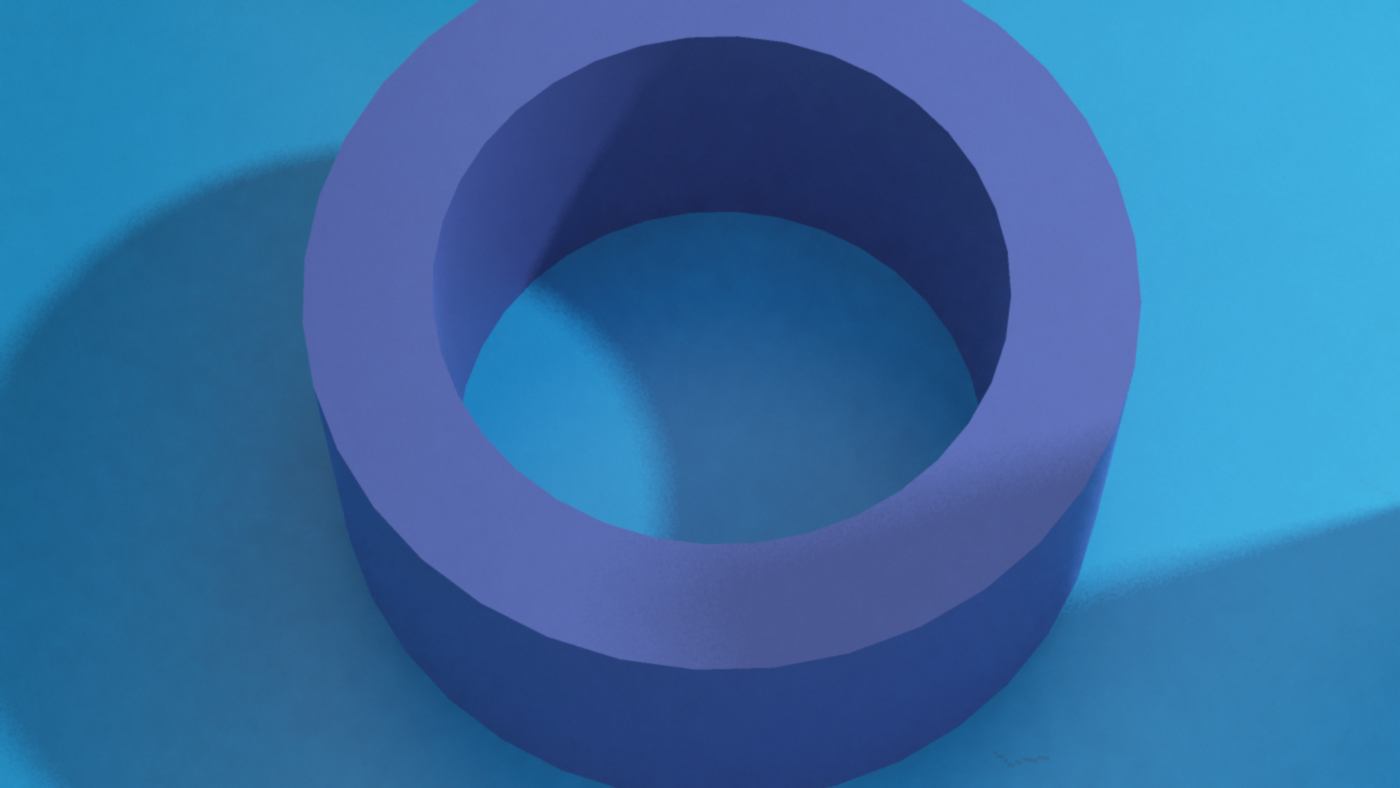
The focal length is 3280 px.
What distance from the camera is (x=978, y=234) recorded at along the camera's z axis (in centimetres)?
44.8

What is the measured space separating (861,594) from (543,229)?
0.301 ft

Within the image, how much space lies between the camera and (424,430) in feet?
1.379

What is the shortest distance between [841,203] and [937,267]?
0.018 m

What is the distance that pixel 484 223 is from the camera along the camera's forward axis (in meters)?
0.455

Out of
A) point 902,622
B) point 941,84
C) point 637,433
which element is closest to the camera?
point 902,622

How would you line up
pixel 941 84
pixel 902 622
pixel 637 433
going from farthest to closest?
pixel 637 433 → pixel 941 84 → pixel 902 622

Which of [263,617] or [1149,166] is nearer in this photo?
[263,617]

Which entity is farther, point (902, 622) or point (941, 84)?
point (941, 84)

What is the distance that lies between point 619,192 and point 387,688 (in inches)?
3.17

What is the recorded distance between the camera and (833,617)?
0.409 meters

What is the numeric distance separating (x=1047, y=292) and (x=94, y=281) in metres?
0.146

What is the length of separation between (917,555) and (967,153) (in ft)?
0.195

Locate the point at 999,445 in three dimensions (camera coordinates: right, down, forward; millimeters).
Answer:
(38, 7, 419)

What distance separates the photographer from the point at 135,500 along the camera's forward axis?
1.539ft

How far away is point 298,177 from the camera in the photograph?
49.3 cm

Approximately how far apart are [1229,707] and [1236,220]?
3.07 inches

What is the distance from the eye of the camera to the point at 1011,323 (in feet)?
1.402

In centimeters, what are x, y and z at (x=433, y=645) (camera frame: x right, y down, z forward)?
(-3.6, 3.4, 44.0)

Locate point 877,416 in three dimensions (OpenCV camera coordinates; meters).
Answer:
(0.026, 0.003, 0.475)

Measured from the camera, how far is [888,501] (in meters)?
0.416

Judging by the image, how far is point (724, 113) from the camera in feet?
1.526
